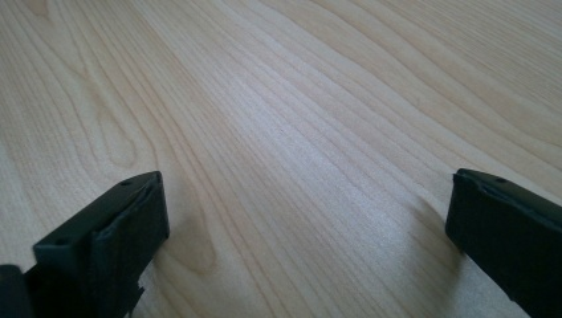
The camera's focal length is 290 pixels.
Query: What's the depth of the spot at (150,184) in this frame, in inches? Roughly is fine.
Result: roughly 3 inches
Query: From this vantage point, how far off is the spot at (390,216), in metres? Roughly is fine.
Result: roughly 0.10 metres
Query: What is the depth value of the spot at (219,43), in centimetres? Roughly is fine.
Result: roughly 14 centimetres
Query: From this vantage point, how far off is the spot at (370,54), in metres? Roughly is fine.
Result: roughly 0.13 metres
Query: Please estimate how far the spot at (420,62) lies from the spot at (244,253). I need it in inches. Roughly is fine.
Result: roughly 4 inches
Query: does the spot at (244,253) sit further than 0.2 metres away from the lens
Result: nope
